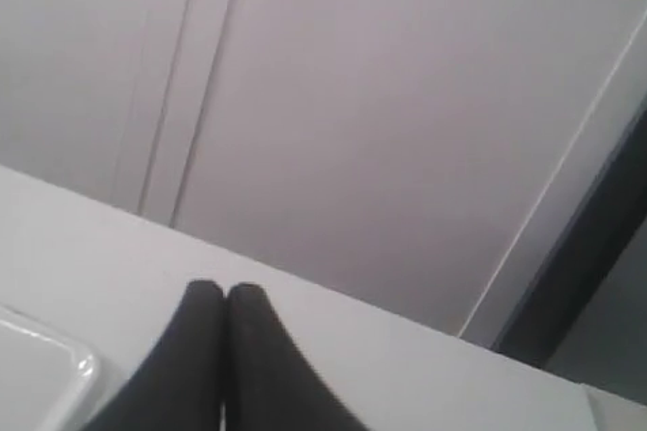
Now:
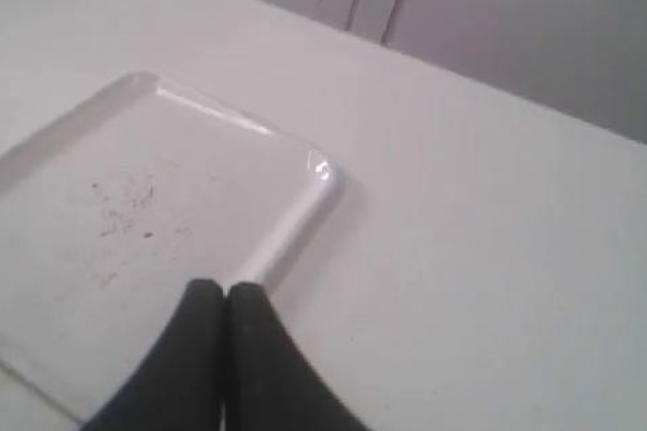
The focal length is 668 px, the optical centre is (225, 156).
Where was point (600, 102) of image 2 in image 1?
[359, 246]
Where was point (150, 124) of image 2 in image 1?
out of view
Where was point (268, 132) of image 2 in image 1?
[35, 328]
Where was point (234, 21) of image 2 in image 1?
[13, 206]
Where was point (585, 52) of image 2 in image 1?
[342, 204]
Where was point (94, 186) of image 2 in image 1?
out of view
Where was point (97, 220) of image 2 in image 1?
out of view
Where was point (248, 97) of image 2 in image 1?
[19, 289]
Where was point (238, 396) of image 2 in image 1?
on the gripper
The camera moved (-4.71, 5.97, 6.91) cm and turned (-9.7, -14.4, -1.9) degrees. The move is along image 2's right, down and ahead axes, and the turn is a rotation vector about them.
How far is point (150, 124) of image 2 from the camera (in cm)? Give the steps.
Same point in image 1: out of view, so can't triangulate
Depth ≈ 51.3 cm
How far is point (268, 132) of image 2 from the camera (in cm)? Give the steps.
Same point in image 1: (35, 328)
Lens distortion: small
Corrected for the turn = (35, 328) rotated by (9.7, 14.4, 1.9) degrees = (207, 203)
Disparity in y = 203 − 132 = 71 px
Pixels from centre = 203 − 156 = 47 px
Depth = (focal length × move down − pixels from centre × move ahead) ÷ disparity = (668 × 5.97 − 47 × 6.91) ÷ 71 = (3987.96 − 324.77) ÷ 71 = 3663.19 ÷ 71 = 51.6 cm
